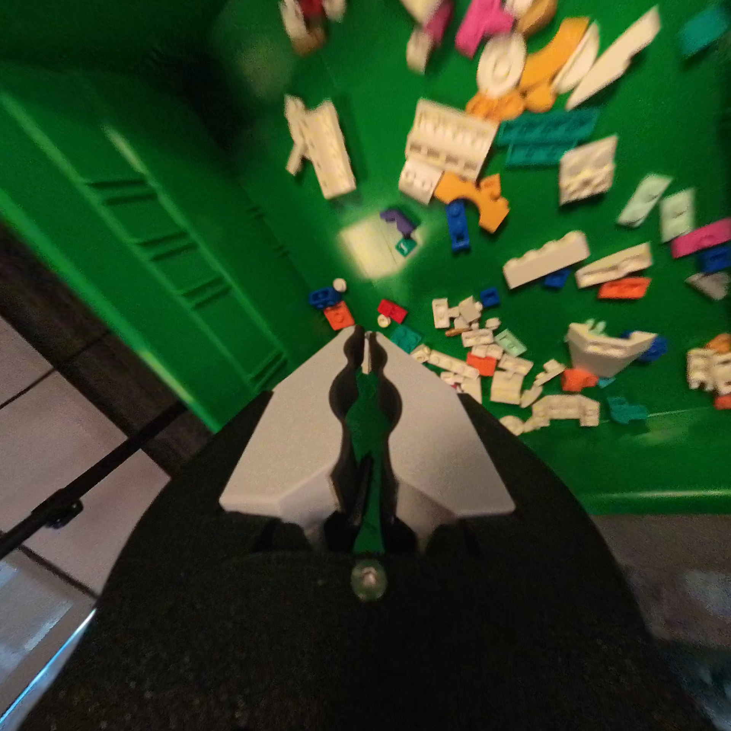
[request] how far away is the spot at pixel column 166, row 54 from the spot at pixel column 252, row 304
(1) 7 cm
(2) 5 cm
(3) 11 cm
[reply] 3
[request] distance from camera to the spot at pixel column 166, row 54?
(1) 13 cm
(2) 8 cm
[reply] 1
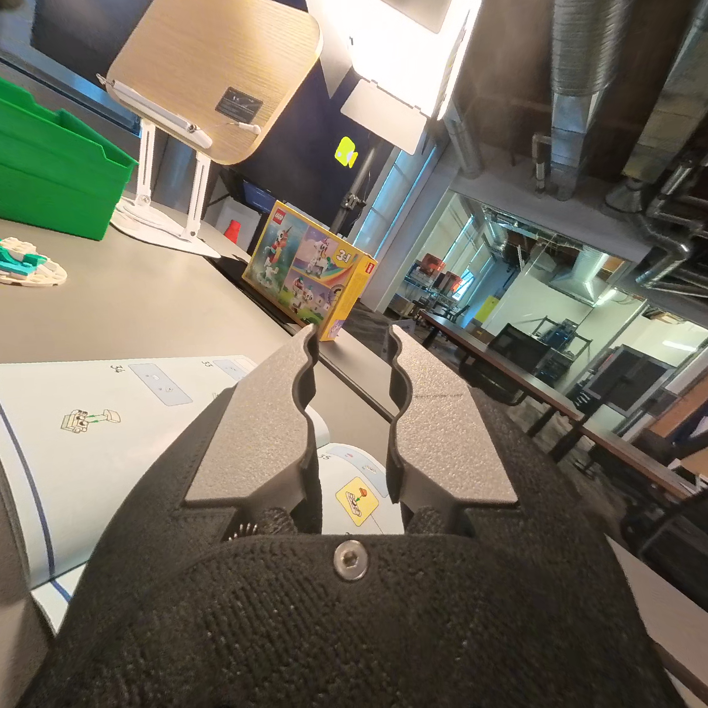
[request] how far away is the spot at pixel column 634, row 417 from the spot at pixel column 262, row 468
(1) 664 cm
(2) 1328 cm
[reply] 1
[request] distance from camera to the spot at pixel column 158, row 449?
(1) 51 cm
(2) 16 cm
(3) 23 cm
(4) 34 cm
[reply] 2
